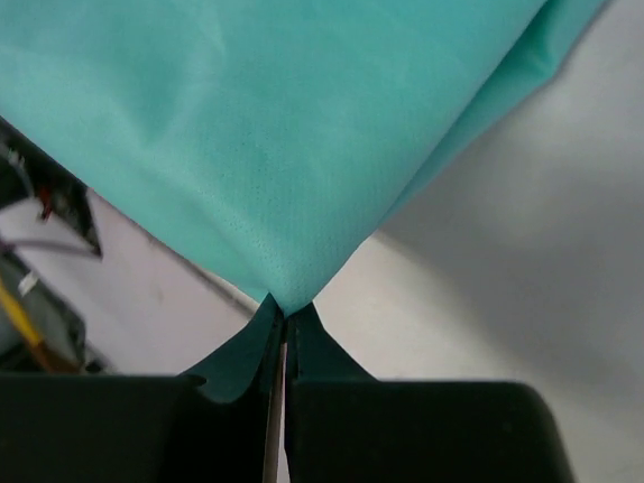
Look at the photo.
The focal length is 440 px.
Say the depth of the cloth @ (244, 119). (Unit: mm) 129
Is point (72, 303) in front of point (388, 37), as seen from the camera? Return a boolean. False
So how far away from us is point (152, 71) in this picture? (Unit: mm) 142
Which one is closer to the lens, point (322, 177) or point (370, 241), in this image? point (322, 177)
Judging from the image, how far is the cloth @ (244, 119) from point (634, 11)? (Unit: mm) 115
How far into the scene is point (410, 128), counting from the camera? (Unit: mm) 126
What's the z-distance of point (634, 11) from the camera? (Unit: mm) 127
